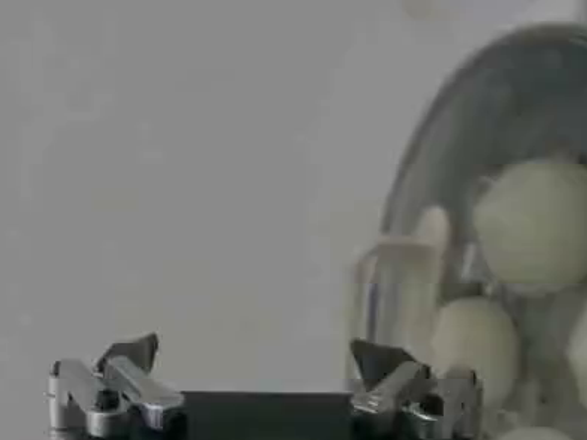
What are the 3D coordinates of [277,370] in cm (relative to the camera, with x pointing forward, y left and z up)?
(59.6, 2.1, -18.2)

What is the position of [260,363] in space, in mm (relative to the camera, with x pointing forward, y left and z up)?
(593, 41, -173)

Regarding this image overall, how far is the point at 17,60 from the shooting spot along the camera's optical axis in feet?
1.757

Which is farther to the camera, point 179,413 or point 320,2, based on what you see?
point 320,2

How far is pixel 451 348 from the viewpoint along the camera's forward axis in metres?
0.351

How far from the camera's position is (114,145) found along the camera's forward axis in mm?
554

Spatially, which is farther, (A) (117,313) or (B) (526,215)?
(A) (117,313)

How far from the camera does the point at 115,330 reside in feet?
1.859

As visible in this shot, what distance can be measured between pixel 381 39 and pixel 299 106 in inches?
4.89

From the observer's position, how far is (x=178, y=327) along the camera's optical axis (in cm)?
57.9

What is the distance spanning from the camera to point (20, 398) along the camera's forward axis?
55.7 centimetres

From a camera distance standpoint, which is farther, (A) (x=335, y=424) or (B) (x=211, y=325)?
(B) (x=211, y=325)

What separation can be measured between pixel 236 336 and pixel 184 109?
0.277m

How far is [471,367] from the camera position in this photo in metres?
0.340

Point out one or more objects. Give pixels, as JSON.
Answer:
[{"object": "handle", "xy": [410, 285]}]

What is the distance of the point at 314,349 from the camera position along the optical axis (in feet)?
1.971

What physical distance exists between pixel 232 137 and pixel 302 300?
0.211 metres

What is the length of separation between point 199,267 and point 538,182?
0.386 m
